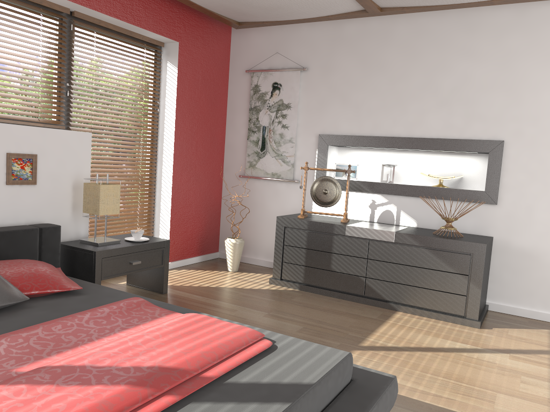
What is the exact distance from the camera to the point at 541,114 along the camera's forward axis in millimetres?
3632

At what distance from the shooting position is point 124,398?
1401mm

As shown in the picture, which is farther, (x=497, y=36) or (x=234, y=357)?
(x=497, y=36)

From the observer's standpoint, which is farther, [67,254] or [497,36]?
[497,36]

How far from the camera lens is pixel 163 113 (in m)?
4.45

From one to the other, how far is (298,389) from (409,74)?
3225mm

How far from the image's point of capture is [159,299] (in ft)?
11.7

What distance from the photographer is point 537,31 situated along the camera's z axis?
3617 mm

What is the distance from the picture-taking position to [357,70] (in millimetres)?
4334

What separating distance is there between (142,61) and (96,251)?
191 centimetres

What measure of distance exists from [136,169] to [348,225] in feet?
6.54

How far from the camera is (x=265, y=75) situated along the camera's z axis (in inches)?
189

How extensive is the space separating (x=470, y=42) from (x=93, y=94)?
3.08m

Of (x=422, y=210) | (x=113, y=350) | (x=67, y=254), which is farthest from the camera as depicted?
(x=422, y=210)

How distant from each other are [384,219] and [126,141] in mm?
2399

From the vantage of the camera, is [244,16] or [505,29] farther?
[244,16]

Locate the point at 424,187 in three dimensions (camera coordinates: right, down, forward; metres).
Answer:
(1.28, -0.16, 4.07)

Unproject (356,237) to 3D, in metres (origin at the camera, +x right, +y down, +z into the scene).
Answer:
(0.66, 0.26, 3.84)

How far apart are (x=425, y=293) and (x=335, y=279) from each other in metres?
0.73

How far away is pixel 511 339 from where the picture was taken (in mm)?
3196

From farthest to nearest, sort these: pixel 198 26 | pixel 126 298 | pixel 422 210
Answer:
pixel 198 26 > pixel 422 210 > pixel 126 298

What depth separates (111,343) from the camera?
1.79 meters

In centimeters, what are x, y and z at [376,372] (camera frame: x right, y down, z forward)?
(45, 73, 210)
